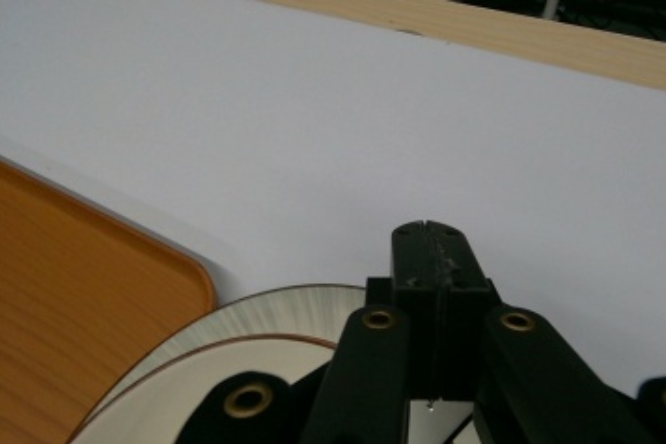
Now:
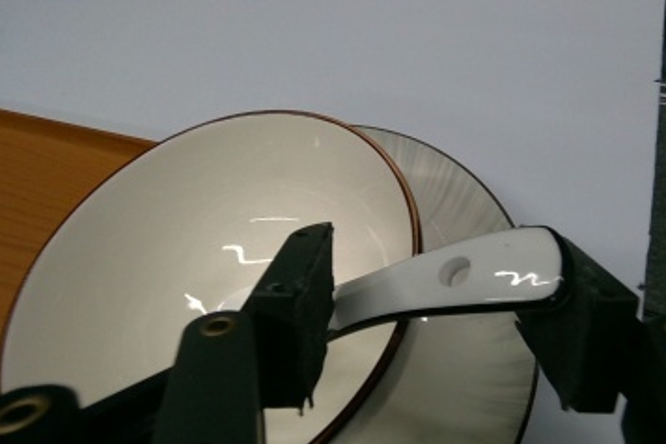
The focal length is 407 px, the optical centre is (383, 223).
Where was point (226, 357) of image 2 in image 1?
on the gripper
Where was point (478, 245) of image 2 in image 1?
out of view
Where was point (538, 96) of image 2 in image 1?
[598, 265]
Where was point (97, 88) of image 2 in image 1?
[110, 143]
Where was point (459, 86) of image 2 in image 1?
[512, 233]
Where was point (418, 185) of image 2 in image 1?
hidden
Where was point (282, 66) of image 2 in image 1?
[317, 160]
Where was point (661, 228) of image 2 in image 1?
hidden
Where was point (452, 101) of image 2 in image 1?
[503, 252]
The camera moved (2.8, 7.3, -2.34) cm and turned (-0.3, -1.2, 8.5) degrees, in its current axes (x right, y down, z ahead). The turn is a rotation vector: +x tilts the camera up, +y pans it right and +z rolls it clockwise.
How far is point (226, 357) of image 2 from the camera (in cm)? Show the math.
Same point in image 1: it moves with the camera, so can't triangulate
Depth ≈ 5.7 cm
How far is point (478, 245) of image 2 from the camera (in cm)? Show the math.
Same point in image 1: out of view, so can't triangulate
Depth ≈ 8.4 cm
